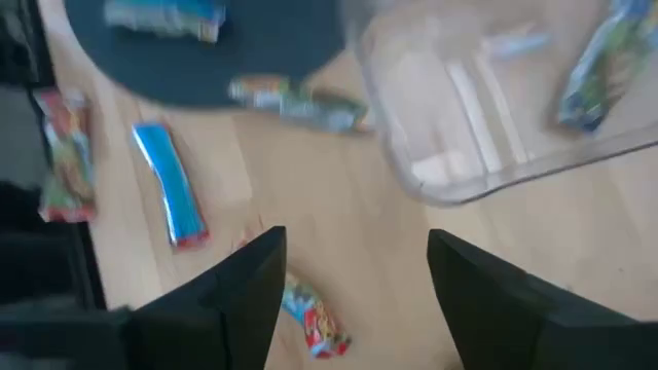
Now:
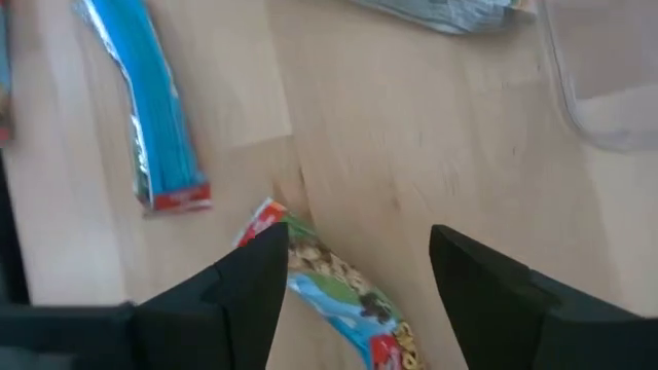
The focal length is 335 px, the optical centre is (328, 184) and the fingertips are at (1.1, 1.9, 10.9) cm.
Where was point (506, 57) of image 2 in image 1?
[369, 144]
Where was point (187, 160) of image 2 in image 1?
[194, 218]
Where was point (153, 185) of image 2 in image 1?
[176, 233]
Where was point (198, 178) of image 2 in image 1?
[201, 228]
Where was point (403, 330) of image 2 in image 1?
[319, 306]
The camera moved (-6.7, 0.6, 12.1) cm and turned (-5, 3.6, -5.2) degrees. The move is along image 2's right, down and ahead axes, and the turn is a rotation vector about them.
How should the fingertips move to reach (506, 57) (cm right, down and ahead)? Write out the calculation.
Same point in image 1: (369, 144)
Lens distortion: small
With the camera's turn undone = (369, 144) rotated by (5, -3.6, 5.2) degrees = (353, 117)
Shift in x = 353 - 506 = -153 px
Pixels from centre = 353 - 328 = 25 px
Depth = (focal length · move right - pixels from centre · move ahead) / shift = (335 · (-6.7) - 25 · 12.1) / (-153) = (-2244.5 - 302.5) / (-153) = -2547 / (-153) = 16.6 cm
Right of the camera ≈ 9.0 cm
Down from the camera ≈ -6.4 cm
Offset = (right, down, depth) - fingertips = (9.0, -6.4, 16.6) - (1.1, 1.9, 10.9) = (7.9, -8.3, 5.7) cm
Would the fingertips close on that exact spot? no
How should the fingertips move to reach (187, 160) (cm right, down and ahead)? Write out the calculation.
Same point in image 1: (194, 218)
Lens distortion: small
With the camera's turn undone = (194, 218) rotated by (5, -3.6, 5.2) degrees = (168, 176)
Shift in x = 168 - 187 = -19 px
Pixels from centre = 168 - 328 = -160 px
Depth = (focal length · move right - pixels from centre · move ahead) / shift = (335 · (-6.7) - (-160) · 12.1) / (-19) = (-2244.5 - (-1936)) / (-19) = -308.5 / (-19) = 16.2 cm
Right of the camera = (x - centre x) · depth / focal length = (187 - 328) · 16.2 / 335 = -6.8 cm
Down from the camera = (y - centre y) · depth / focal length = (160 - 184) · 16.2 / 335 = -1.2 cm
Offset = (right, down, depth) - fingertips = (-6.8, -1.2, 16.2) - (1.1, 1.9, 10.9) = (-7.9, -3.1, 5.3) cm
Would the fingertips close on that exact spot? no
